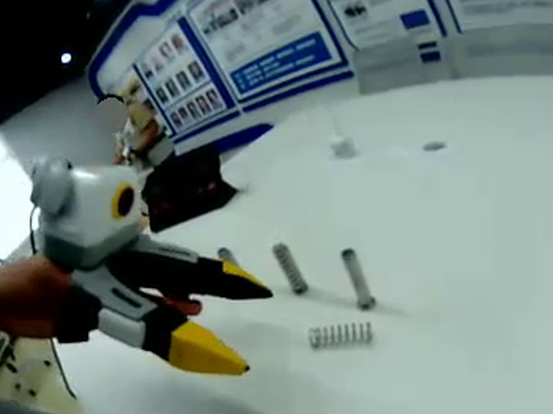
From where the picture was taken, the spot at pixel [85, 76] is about 408.7 centimetres away.
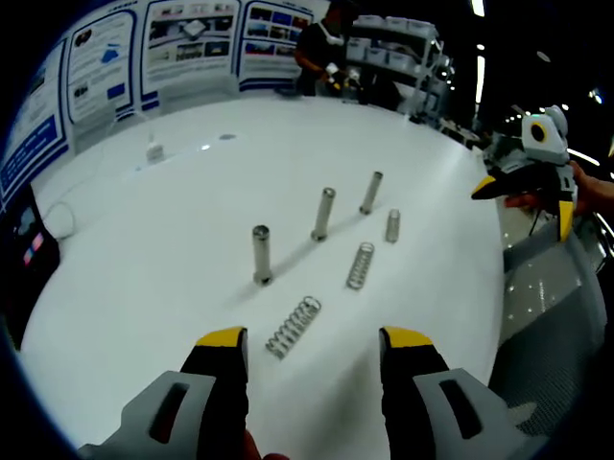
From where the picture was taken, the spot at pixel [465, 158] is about 76.7 centimetres away.
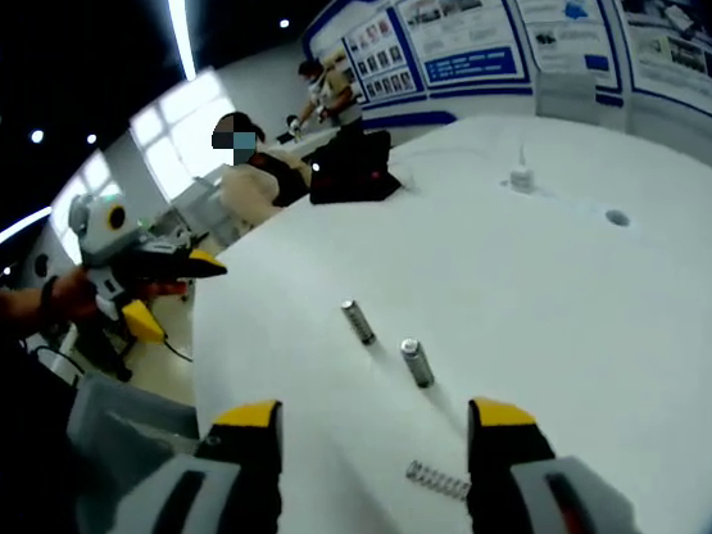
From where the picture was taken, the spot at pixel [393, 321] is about 27.5 centimetres away.
